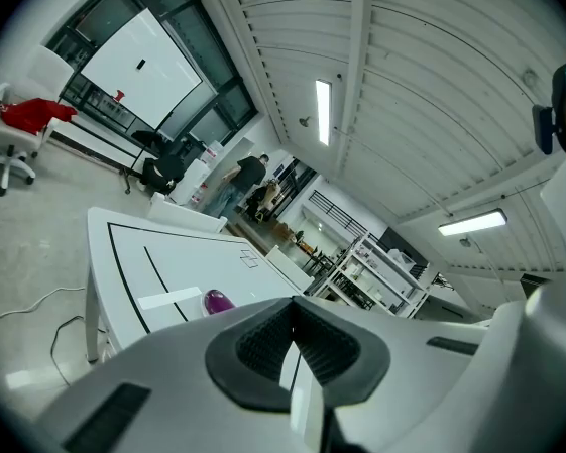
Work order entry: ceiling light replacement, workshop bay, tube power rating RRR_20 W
Is the eggplant at 216,301 in excess of 0.6 m from the lens? Return a boolean. -> False
depth of the spot at 166,264
Give it in meters. -> Looking through the camera, the spot at 166,264 is about 0.30 m away.
Give the depth of the spot at 378,167 relative to the camera. Give it in meters. -> The scene depth at the spot at 378,167 is 2.35 m.
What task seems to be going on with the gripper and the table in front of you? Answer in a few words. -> Possibly picking up a purple object
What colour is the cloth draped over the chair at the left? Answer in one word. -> Red
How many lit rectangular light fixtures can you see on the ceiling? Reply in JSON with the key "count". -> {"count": 2}
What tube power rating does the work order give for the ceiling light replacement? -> RRR_20 W
